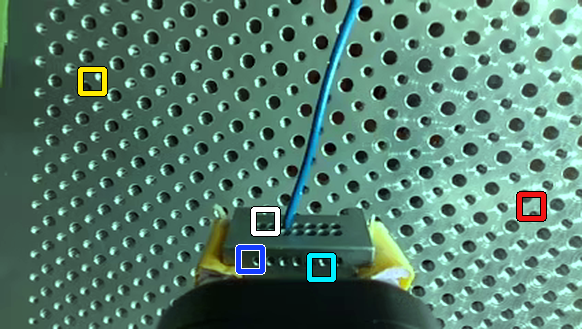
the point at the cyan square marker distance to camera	114 mm
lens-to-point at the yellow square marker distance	263 mm
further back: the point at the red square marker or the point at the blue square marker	the point at the red square marker
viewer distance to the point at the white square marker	122 mm
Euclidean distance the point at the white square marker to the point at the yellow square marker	198 mm
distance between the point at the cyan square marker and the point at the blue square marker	20 mm
